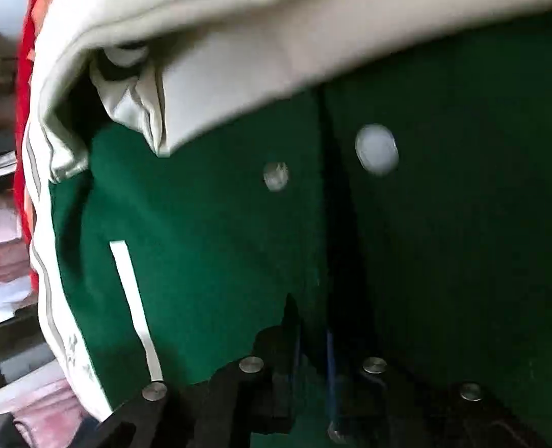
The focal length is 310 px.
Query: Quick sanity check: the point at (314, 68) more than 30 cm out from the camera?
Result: No
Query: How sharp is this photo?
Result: Quite blurry
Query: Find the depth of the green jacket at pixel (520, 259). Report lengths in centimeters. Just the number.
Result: 9.6
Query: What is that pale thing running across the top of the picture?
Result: Cream-coloured fabric
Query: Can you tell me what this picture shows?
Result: A blurry close-up of dark green fabric that looks like a garment with snap-like buttons, with cream-coloured cloth along the top and dark gripper parts at the bottom.
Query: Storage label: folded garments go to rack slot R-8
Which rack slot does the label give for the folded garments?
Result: R-8
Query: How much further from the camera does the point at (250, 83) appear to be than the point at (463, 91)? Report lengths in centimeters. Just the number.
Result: 4.2
